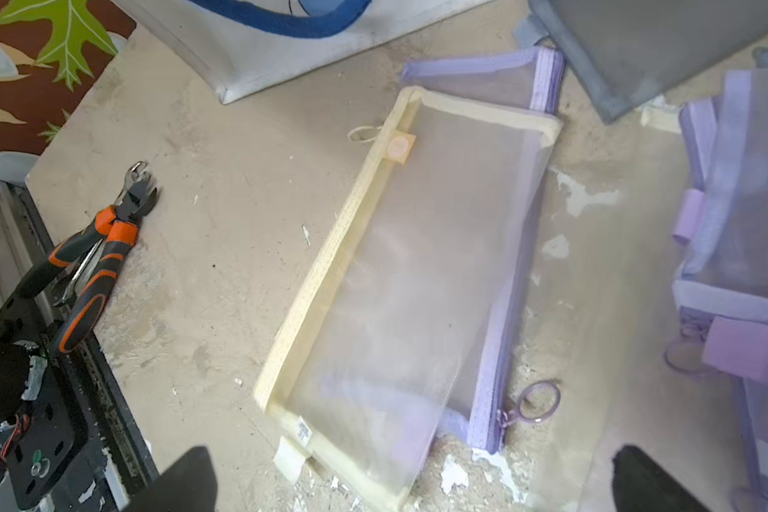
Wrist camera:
**Facing the same way as the lens, would the purple pouch at (517, 78) be off to your right or left?**
right

**To decrease the gap between the pliers at (117, 221) and the purple pouch at (517, 78) by moving only the pliers at (117, 221), do I sweep it left or right in the image?**
right

**To fix the centring error on the pliers at (117, 221), should the camera be rotated right or left?**
left

**In a top-to-bottom list of what's in the photo, would the pliers at (117, 221) be placed after the purple pouch at (517, 78)?**
yes

